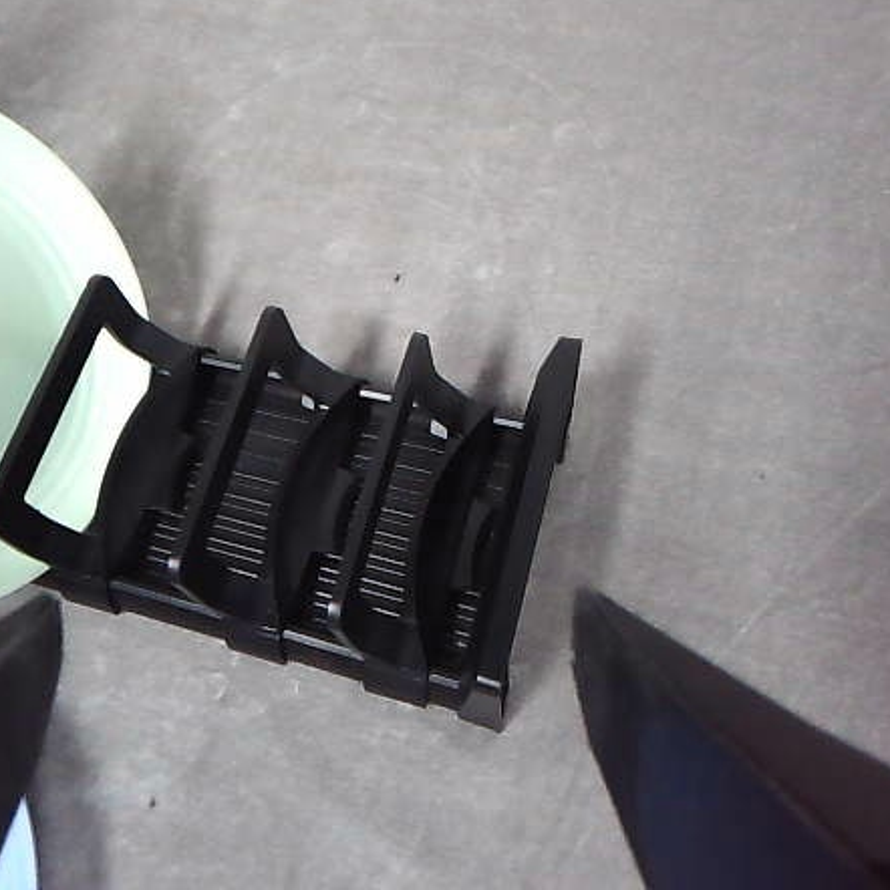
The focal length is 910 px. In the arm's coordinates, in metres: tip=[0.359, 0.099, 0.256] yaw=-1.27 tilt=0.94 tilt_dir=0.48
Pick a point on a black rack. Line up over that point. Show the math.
Black rack: pixel (292, 512)
Going straight down, the gripper lands at: (467, 829)
Offset right in the picture ≈ -0.053 m
Offset up in the picture ≈ 0.105 m
Picture right, in the arm's axes = (cos(yaw), sin(yaw)) = (cos(-1.27), sin(-1.27)) = (0.296, -0.955)
Picture up, in the arm's axes = (-sin(yaw), cos(yaw)) = (0.955, 0.296)
Move = offset right × picture right + offset up × picture up = -0.053 × (0.296, -0.955) + 0.105 × (0.955, 0.296) = (0.085, 0.082) m
New position = tip + move = (0.359, 0.099) + (0.085, 0.082) = (0.444, 0.181) m
Length of the move = √(0.085² + 0.082²) = 0.118 m
Lined up before the move (within 0.02 m)? 0.118 ≥ 0.02, so no
